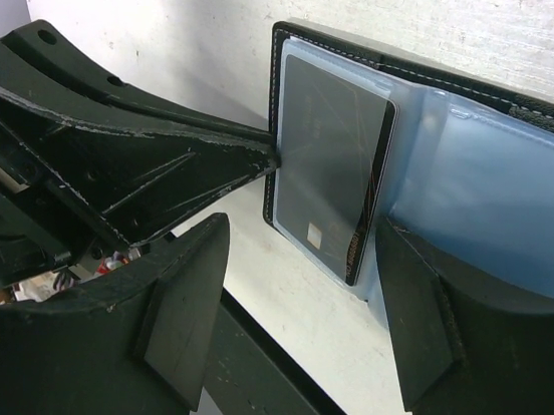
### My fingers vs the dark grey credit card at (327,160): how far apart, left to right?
10 millimetres to the right

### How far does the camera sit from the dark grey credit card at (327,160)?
159 millimetres

